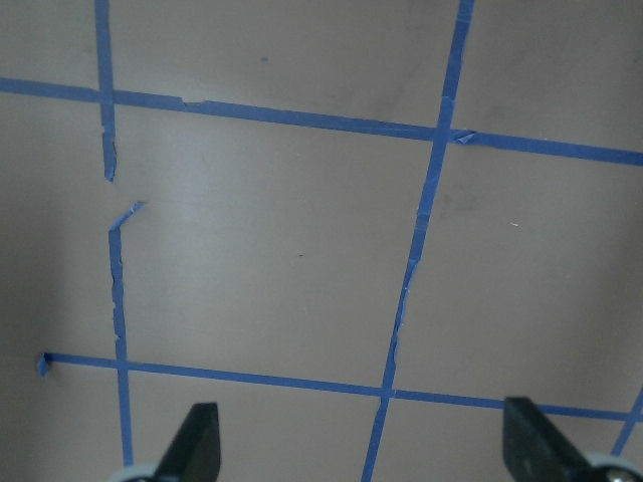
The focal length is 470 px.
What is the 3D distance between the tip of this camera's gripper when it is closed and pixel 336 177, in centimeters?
22.0

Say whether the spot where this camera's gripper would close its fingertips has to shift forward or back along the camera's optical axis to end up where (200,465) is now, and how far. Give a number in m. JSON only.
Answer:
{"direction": "back", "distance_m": 0.037}

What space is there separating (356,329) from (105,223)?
0.732 ft

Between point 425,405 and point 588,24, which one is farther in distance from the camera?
point 425,405

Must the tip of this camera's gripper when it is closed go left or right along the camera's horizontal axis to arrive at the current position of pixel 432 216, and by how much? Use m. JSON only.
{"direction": "right", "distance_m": 0.073}

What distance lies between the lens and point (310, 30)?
0.31m

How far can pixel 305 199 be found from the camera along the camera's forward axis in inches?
14.14

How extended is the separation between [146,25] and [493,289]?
0.33 metres

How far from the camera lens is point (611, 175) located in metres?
0.35

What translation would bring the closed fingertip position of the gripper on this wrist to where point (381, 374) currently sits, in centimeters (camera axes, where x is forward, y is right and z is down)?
(26.1, 4.1, 6.1)

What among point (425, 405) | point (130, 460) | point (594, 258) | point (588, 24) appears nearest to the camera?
point (588, 24)

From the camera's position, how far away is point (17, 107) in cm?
33.6

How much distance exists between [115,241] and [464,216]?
0.28 metres

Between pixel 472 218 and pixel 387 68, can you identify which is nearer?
pixel 387 68

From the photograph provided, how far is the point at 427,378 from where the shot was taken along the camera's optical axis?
423mm

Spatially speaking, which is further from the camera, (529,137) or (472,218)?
(472,218)

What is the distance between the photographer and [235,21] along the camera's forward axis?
1.023 feet

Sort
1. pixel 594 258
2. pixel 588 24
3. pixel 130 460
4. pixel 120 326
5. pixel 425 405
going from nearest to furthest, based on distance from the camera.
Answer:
1. pixel 588 24
2. pixel 594 258
3. pixel 120 326
4. pixel 425 405
5. pixel 130 460

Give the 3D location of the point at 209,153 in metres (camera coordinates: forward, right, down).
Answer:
(0.346, -0.084, -0.067)

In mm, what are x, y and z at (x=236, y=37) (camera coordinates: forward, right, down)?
(316, -58, -139)

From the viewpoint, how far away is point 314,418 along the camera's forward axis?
17.43 inches

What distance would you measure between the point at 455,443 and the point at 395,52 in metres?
0.36

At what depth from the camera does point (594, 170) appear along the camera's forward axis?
347 millimetres

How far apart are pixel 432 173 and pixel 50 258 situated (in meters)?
0.31

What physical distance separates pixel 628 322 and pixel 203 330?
365mm

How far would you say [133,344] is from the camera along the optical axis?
1.358 feet

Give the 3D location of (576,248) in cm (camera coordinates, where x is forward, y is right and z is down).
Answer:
(37.1, 20.2, 0.5)
